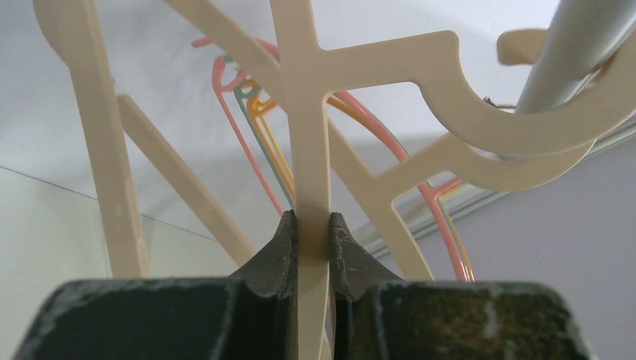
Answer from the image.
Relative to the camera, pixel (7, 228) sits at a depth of 40.6 cm.
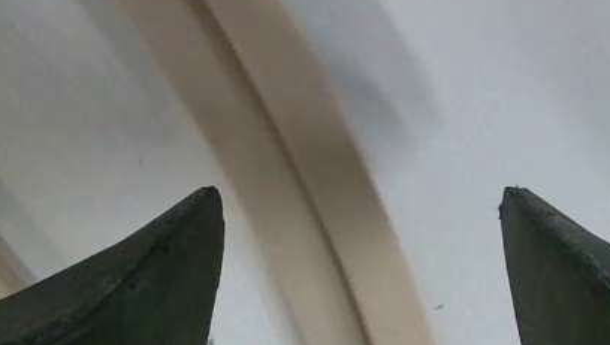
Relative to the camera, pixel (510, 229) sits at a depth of 13.8 cm.
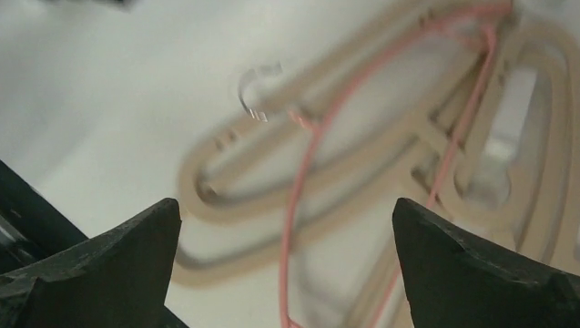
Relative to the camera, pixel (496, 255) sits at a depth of 9.0 cm.
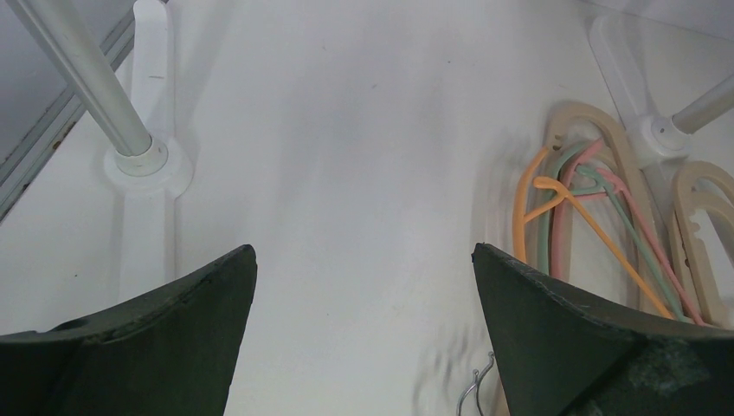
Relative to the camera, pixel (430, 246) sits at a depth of 31.9 cm.
